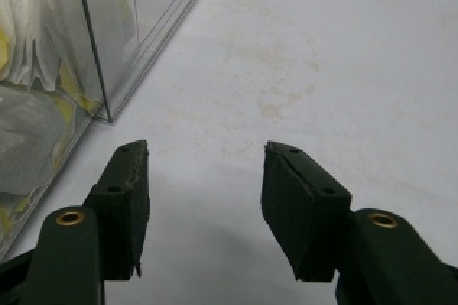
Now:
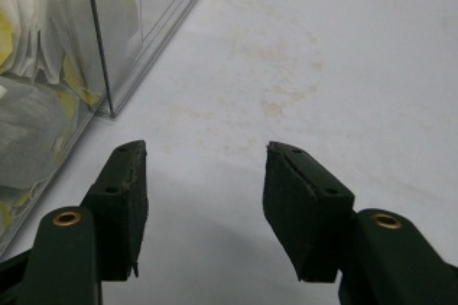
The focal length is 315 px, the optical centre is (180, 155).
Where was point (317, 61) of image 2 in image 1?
[314, 61]
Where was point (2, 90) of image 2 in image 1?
out of view
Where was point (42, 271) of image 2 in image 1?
on the gripper
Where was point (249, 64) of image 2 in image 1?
[246, 66]
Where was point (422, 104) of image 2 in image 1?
[421, 102]
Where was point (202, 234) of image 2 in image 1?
[200, 236]
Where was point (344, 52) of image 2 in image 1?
[341, 52]
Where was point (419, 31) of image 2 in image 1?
[417, 28]
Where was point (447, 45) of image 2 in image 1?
[445, 42]
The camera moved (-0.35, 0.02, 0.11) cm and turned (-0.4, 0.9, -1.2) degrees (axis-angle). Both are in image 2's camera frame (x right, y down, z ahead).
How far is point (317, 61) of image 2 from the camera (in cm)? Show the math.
Match in image 1: (314, 61)
Lens distortion: small
Corrected for the turn = (314, 61) rotated by (0.4, -0.9, 1.2) degrees = (310, 62)
Parallax in x = 310 - 317 = -7 px, too small to triangulate
Depth ≈ 18.8 cm
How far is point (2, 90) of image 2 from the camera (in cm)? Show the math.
Match in image 1: out of view, so can't triangulate
Depth ≈ 8.6 cm
